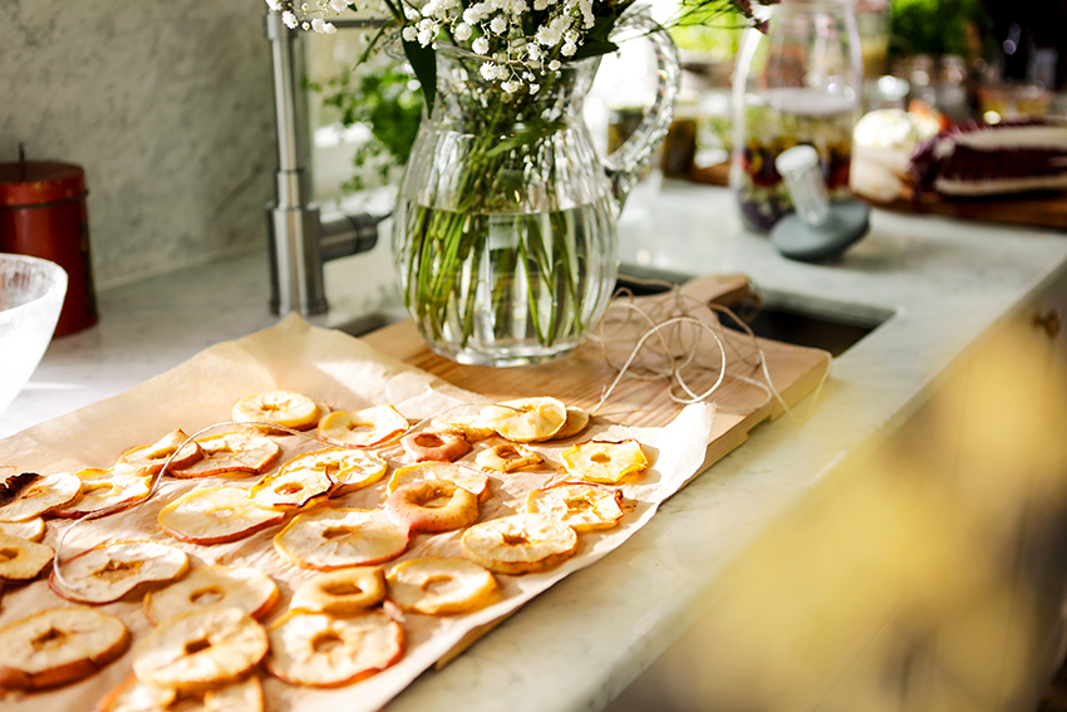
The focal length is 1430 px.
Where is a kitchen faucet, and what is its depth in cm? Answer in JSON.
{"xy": [294, 188], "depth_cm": 101.8}
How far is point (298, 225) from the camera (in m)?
1.025
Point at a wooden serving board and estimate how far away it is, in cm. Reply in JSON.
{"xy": [634, 392], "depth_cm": 89.5}
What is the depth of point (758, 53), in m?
1.274
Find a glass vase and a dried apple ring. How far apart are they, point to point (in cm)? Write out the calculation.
Glass vase: at (516, 209), depth ≈ 86.8 cm
Dried apple ring: at (118, 570), depth ≈ 69.3 cm
Gap across the image ≈ 27.1 cm
Depth gap = 86.8 - 69.3 = 17.5 cm
Straight-line distance = sqrt(gap across the image^2 + depth gap^2) = sqrt(27.1^2 + 17.5^2) = 32.3 cm
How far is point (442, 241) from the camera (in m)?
0.883
